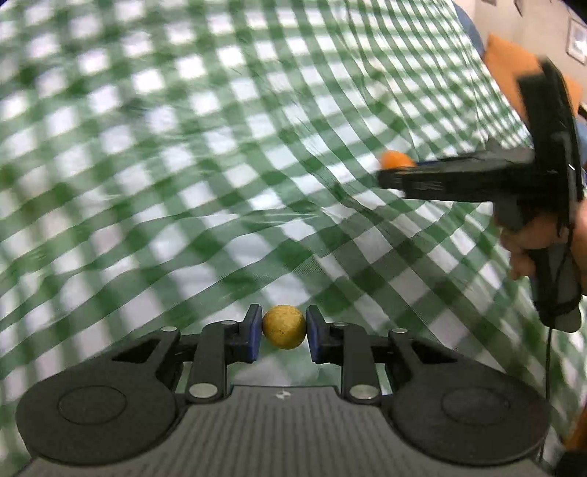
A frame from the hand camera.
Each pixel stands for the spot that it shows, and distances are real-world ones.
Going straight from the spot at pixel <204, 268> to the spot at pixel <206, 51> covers 296 mm.
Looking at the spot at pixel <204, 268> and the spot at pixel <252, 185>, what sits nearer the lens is the spot at pixel <204, 268>.
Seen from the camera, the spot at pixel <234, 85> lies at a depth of 333 mm.
